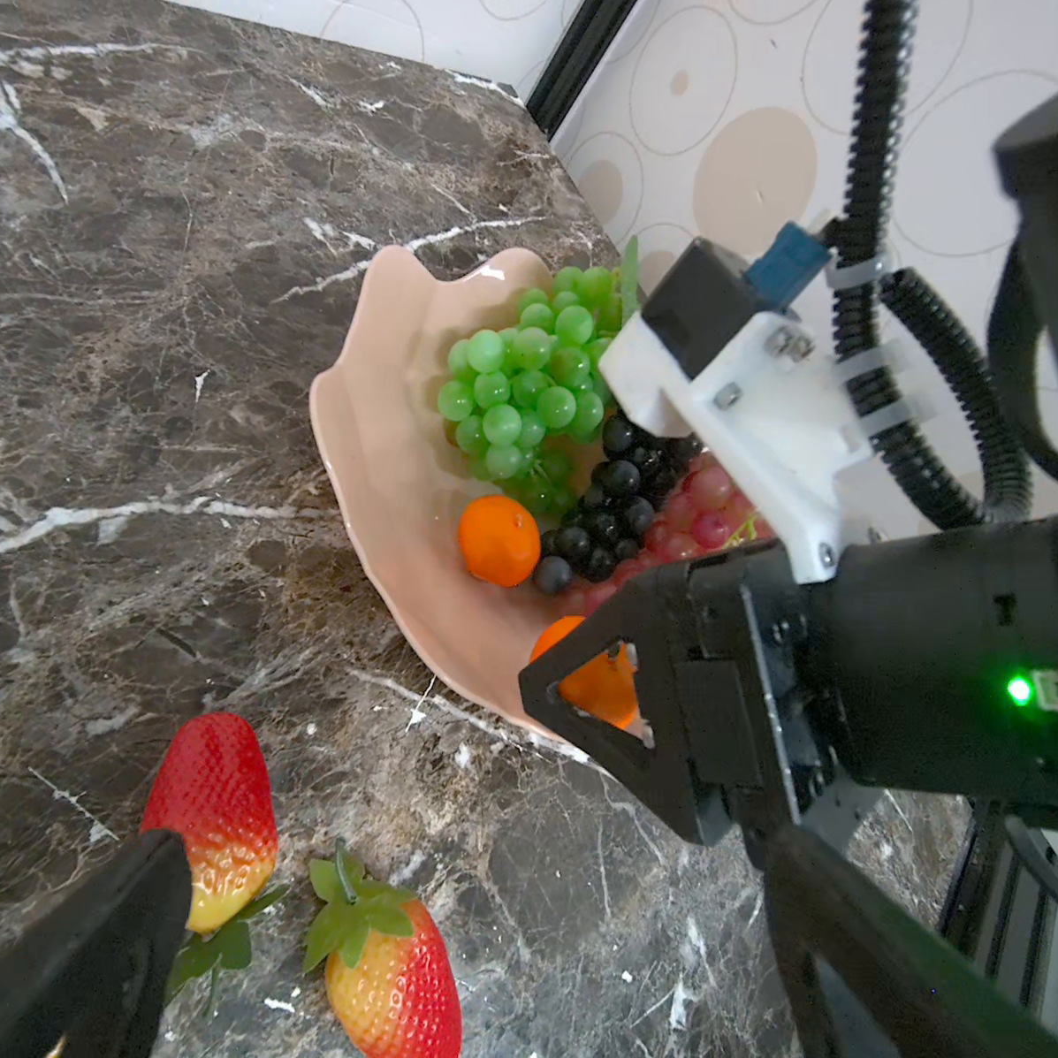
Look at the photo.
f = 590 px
(1) Picture-wise, is the red strawberry at pixel column 212, row 802 up or down from the orange at pixel column 495, row 529?
Solution: Down
(2) Considering the location of the fruit bowl at pixel column 472, row 625, what displacement along the camera's left/right, up/down and forward/back would the red strawberry at pixel column 212, row 802 need to reach it? Round it.
Solution: 8 cm right; 4 cm up; 9 cm forward
(3) To bring the red strawberry at pixel column 212, row 802 to the orange at pixel column 495, row 529, should the robot move it toward the left or the right side of the image?
Solution: Right
(4) What depth direction, closer to the camera or farther from it, takes the red strawberry at pixel column 212, row 802 to the orange at pixel column 495, row 529?
Solution: Farther
(5) With fingers that open to 4.9 cm, is the orange at pixel column 495, row 529 narrow enough for the gripper to close around it? Reply YES or NO.
Solution: YES
